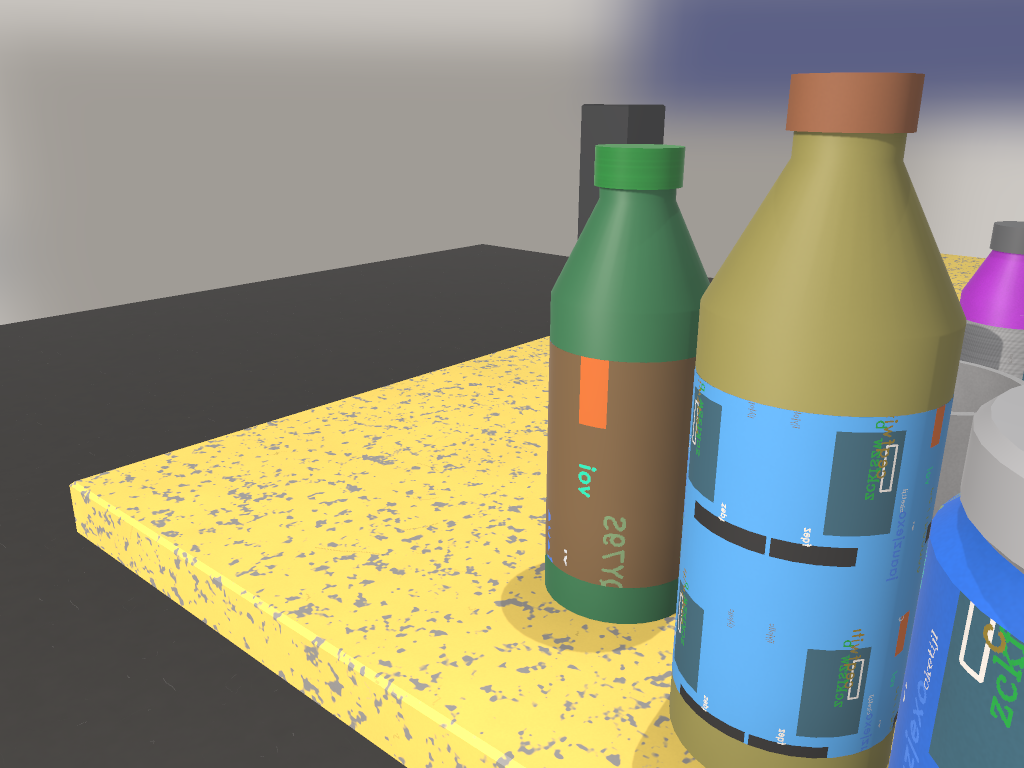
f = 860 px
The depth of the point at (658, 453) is 29 cm.
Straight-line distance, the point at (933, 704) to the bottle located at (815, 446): 9 cm.
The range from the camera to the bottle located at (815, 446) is 20 cm.
